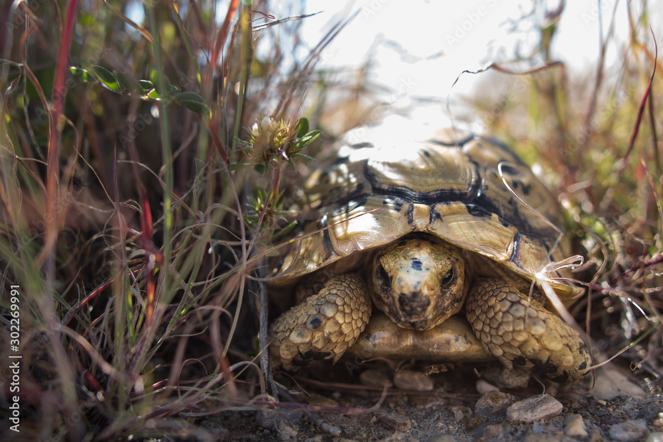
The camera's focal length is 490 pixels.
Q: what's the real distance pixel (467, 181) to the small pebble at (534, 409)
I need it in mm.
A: 94
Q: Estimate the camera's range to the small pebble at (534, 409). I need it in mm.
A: 171
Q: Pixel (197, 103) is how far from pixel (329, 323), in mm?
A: 92
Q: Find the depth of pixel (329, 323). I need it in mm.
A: 184
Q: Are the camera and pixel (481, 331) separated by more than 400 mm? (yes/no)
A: No
